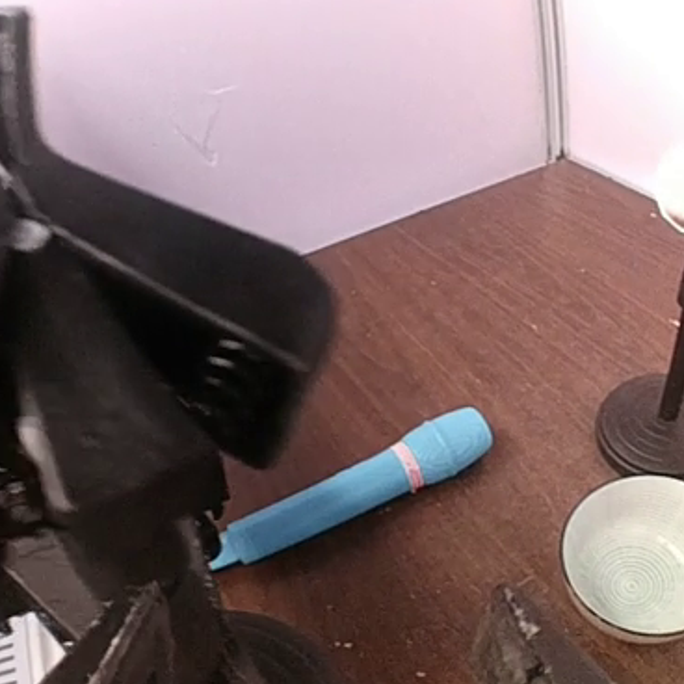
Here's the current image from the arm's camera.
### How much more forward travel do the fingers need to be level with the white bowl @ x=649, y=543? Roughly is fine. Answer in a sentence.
The fingertips would come level with the white bowl @ x=649, y=543 after a forward move of 17cm.

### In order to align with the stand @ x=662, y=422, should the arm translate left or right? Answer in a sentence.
To grasp the stand @ x=662, y=422, the jaws have to slide right.

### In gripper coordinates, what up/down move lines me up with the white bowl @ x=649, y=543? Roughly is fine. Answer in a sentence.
The up/down move of the end effector in its own frame that lines it up with the white bowl @ x=649, y=543 is 20cm down.

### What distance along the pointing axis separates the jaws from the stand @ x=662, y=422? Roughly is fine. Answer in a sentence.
Along the tool axis, the stand @ x=662, y=422 sits beyond the tool tip by 28cm.

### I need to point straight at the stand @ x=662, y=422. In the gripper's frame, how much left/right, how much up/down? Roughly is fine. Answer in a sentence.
To center the stand @ x=662, y=422 on the tool axis, the gripper moves 26cm to the right and 18cm down.

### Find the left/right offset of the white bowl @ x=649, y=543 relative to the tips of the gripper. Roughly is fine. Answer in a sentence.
The lateral shift required before the jaws line up with the white bowl @ x=649, y=543 is 21cm to the right.

